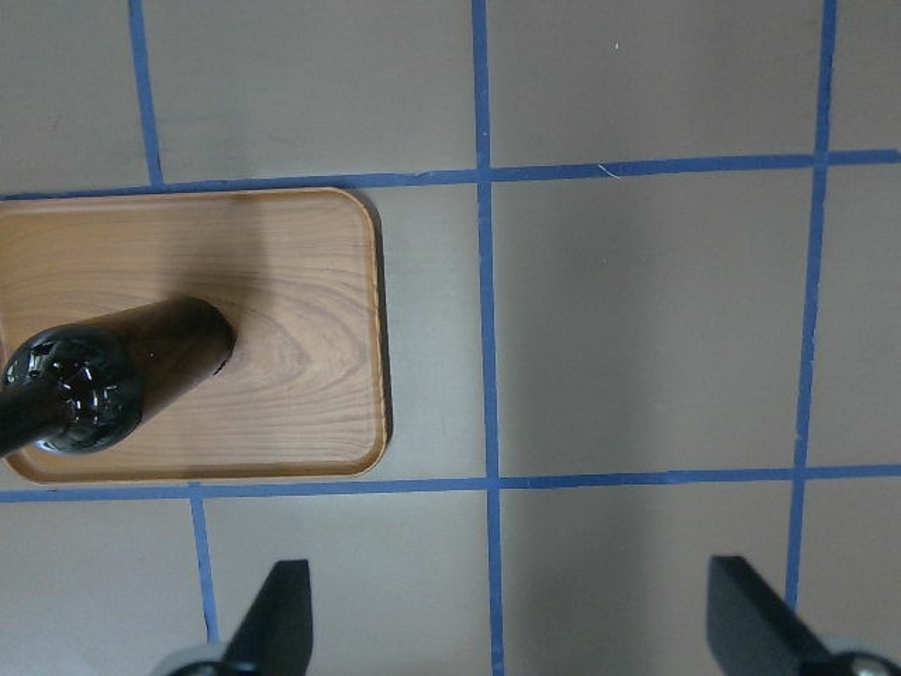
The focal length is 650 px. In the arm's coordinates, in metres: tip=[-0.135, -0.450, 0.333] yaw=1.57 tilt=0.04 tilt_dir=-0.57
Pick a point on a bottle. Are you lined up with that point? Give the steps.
Bottle: at (86, 380)
Where the gripper would land: (483, 347)
Error right in the picture ≈ -0.209 m
Error up in the picture ≈ 0.014 m (measured in the arm's xy plane; from this camera angle, the point appears below the landing spot)
Picture right, in the arm's axes = (cos(yaw), sin(yaw)) = (cos(1.57), sin(1.57)) = (0.001, 1.000)
Picture up, in the arm's axes = (-sin(yaw), cos(yaw)) = (-1.000, 0.001)
Move = error right × picture right + error up × picture up = -0.209 × (0.001, 1.000) + 0.014 × (-1.000, 0.001) = (-0.014, -0.209) m
Goal = tip + move = (-0.135, -0.450) + (-0.014, -0.209) = (-0.149, -0.659) m
Distance to move = √((-0.014)² + (-0.209)²) = 0.209 m
Lined up (within 0.02 m)? 0.209 ≥ 0.02, so no
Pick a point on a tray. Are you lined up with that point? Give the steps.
Tray: at (283, 259)
Where the gripper would land: (483, 347)
Error right in the picture ≈ -0.150 m
Error up in the picture ≈ 0.070 m
Picture right, in the arm's axes = (cos(yaw), sin(yaw)) = (cos(1.57), sin(1.57)) = (0.001, 1.000)
Picture up, in the arm's axes = (-sin(yaw), cos(yaw)) = (-1.000, 0.001)
Move = error right × picture right + error up × picture up = -0.150 × (0.001, 1.000) + 0.070 × (-1.000, 0.001) = (-0.070, -0.150) m
Goal = tip + move = (-0.135, -0.450) + (-0.070, -0.150) = (-0.205, -0.600) m
Distance to move = √((-0.070)² + (-0.150)²) = 0.166 m
Lined up (within 0.02 m)? 0.166 ≥ 0.02, so no
